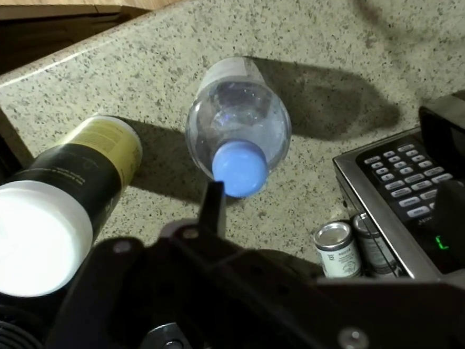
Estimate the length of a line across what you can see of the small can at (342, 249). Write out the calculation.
Actual size ~ 4.9 cm
Endpoints: (319, 257), (356, 246)
Size in the image = sqrt((356 - 319)**2 + (257 - 246)**2) = 39 px
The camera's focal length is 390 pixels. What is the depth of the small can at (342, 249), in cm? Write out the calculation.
Depth = focal length * actual size / size in the image = 390 * 4.9 / 39 = 49.0 cm
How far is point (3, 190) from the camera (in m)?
0.272
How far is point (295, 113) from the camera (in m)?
0.471
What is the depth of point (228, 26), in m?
0.430
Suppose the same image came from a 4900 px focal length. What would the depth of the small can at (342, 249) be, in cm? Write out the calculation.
Depth = focal length * actual size / size in the image = 4900 * 4.9 / 39 = 615.6 cm
